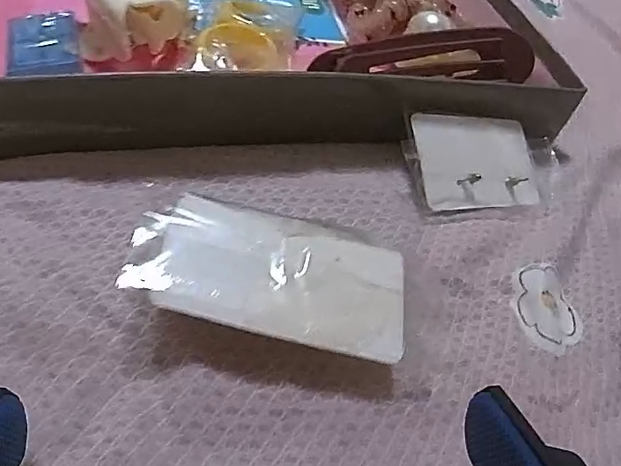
<question>Were the wrist camera rolled upside down about its lens axis, would the white card seen at (269,276) show up to the right or left of the brown barrette? Format: JSON</question>
<answer>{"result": "right"}</answer>
<question>If the brown barrette were picked up and set down right beside the white card seen at (269,276), would it have moved mostly away from the camera or toward the camera? Format: JSON</question>
<answer>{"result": "toward the camera"}</answer>
<question>Reading the photo as a north-up map, which of the brown barrette or the white card seen at (269,276) would you reach first when walking in from its southern edge? Format: JSON</question>
<answer>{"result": "the white card"}</answer>
<question>Could the gripper sweep through the whole left half of the photo and hit the brown barrette? Format: JSON</question>
<answer>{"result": "no"}</answer>
<question>If a cord tied at the lens exactly reached the brown barrette, would it be too short for the white card seen at (269,276)? Format: JSON</question>
<answer>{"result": "no"}</answer>
